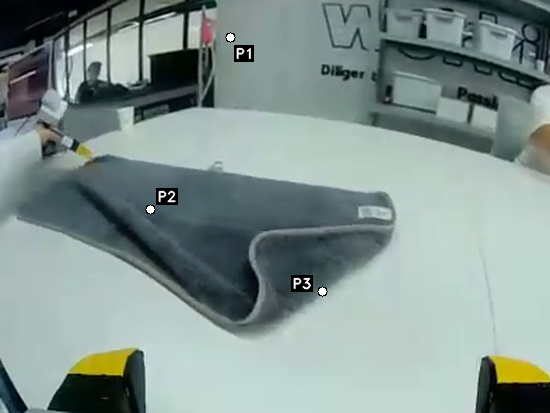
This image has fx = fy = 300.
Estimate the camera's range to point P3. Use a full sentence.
From the viewpoint of this photo, point P3 is 11.8 inches away.
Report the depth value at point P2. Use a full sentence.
The distance from the camera to point P2 is 17.4 inches.
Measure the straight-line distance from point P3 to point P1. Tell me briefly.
Straight-line distance, point P3 to point P1: 123.8 inches.
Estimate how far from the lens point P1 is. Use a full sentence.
From the lens, point P1 is about 108.4 inches away.
